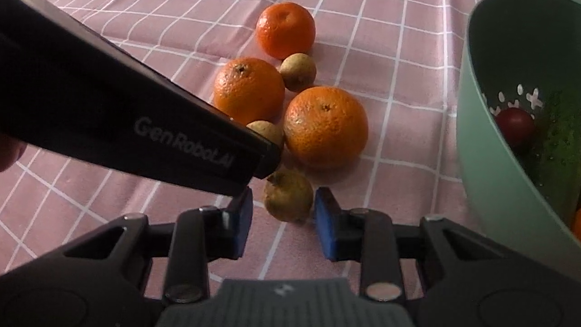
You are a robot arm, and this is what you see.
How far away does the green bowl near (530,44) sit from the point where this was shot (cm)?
It's roughly 18.8 cm from the lens.
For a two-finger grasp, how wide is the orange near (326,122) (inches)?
Maybe 1.7 in.
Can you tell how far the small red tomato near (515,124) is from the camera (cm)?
Approximately 17.3 cm.
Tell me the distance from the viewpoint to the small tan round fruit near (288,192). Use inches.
About 6.1 in.
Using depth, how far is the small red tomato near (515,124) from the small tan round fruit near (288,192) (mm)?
Estimated: 144 mm.
